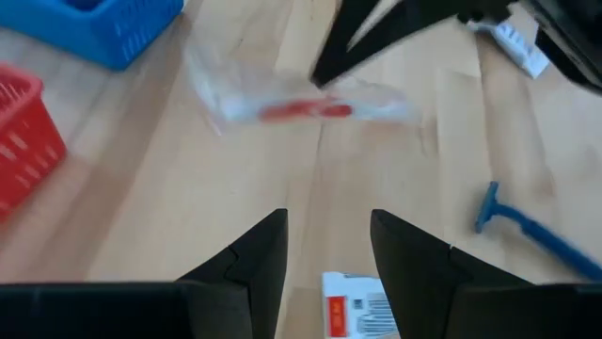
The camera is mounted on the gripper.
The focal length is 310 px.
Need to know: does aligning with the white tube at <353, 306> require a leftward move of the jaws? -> no
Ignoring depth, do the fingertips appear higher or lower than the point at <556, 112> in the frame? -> lower
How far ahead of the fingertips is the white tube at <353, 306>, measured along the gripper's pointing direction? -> about 3.3 centimetres
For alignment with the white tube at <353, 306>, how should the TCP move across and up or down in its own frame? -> 1.7 centimetres to the right / 6.9 centimetres down
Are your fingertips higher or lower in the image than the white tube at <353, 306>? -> higher
